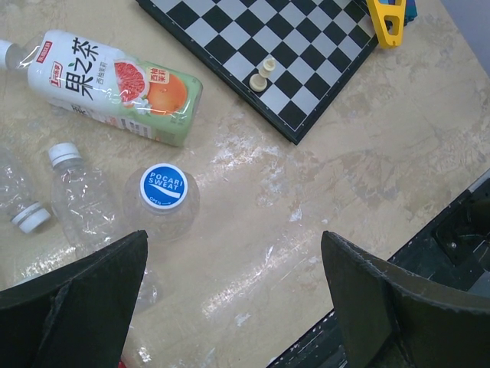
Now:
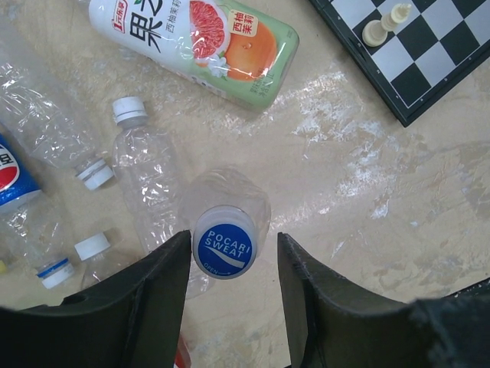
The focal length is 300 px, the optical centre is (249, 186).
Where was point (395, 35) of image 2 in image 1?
[273, 83]
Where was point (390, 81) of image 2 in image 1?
[277, 114]
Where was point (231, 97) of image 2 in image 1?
[156, 133]
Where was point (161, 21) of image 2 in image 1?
[92, 77]
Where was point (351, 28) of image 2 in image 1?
[241, 81]
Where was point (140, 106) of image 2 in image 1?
[75, 150]
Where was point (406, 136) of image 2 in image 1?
[300, 153]
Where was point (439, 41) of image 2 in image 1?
[303, 85]
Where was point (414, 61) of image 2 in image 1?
[290, 99]
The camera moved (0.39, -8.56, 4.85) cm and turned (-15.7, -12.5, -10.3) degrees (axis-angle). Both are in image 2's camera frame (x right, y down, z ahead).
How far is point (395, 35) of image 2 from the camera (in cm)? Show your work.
In image 1: (273, 83)
Lens distortion: small
Corrected for the turn = (273, 83) rotated by (15.7, 12.5, 10.3) degrees = (381, -16)
Disparity in y = -16 - 35 = -51 px
Pixels from centre = -16 - 186 = -202 px
Depth = (focal length · move down - pixels from centre · move ahead) / disparity = (300 · (-8.56) - (-202) · 4.85) / (-51) = (-2568 - (-979.7)) / (-51) = -1588.3 / (-51) = 31.1 cm
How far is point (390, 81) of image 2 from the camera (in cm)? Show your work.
In image 1: (277, 114)
Lens distortion: small
Corrected for the turn = (277, 114) rotated by (15.7, 12.5, 10.3) degrees = (376, 26)
Disparity in y = 26 - 81 = -55 px
Pixels from centre = 26 - 186 = -160 px
Depth = (focal length · move down - pixels from centre · move ahead) / disparity = (300 · (-8.56) - (-160) · 4.85) / (-55) = (-2568 - (-776)) / (-55) = -1792 / (-55) = 32.6 cm
